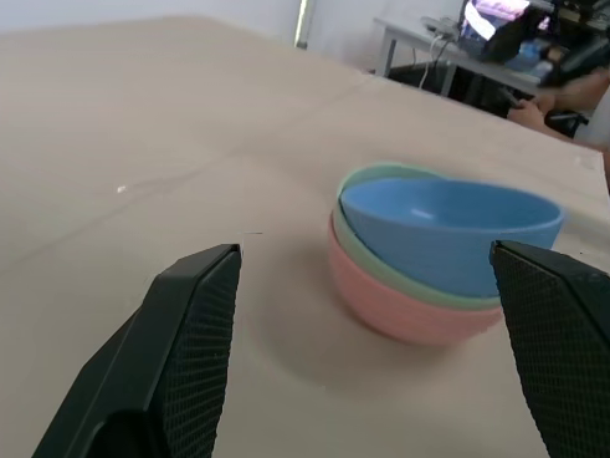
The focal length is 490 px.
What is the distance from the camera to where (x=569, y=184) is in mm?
630

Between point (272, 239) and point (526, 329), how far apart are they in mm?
299

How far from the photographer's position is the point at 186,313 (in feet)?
0.234

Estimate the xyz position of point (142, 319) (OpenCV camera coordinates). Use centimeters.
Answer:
(-2.3, 1.3, 7.1)

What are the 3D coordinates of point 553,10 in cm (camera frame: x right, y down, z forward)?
(20.4, -17.9, 38.6)

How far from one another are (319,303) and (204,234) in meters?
0.106

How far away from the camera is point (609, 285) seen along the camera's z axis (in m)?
0.072

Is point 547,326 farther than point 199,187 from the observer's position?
No

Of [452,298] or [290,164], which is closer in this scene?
[452,298]

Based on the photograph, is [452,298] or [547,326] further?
[452,298]

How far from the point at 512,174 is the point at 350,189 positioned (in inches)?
15.03

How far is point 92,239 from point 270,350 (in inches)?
6.12

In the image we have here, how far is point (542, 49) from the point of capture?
402 millimetres

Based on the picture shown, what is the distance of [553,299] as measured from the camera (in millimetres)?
75

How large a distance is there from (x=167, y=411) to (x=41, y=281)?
28.2 centimetres

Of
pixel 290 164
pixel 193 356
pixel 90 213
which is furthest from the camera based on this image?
pixel 290 164

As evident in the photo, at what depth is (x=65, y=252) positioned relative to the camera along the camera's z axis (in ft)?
1.085

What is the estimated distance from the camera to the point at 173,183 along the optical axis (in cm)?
42.2

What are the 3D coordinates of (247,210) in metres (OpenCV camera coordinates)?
(-0.047, -0.015, 0.407)

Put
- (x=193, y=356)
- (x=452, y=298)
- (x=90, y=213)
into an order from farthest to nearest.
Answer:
(x=90, y=213), (x=452, y=298), (x=193, y=356)

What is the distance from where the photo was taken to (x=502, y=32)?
422mm

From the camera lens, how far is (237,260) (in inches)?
3.98

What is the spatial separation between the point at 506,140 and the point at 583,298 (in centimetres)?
74.1
